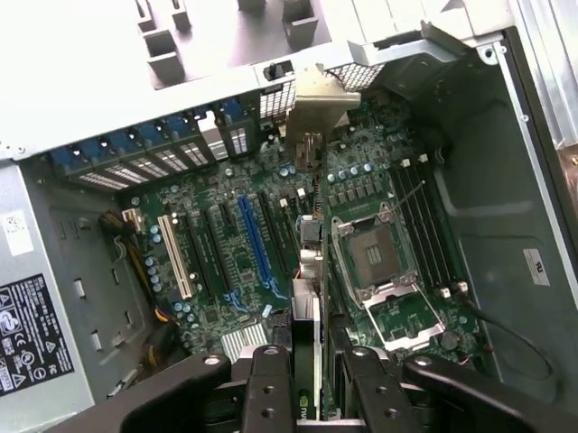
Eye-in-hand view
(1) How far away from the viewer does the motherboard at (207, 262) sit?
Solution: Approx. 367 millimetres
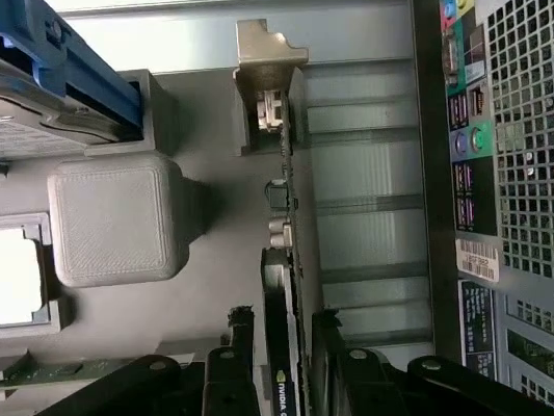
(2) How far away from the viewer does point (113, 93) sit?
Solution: Approx. 152 millimetres
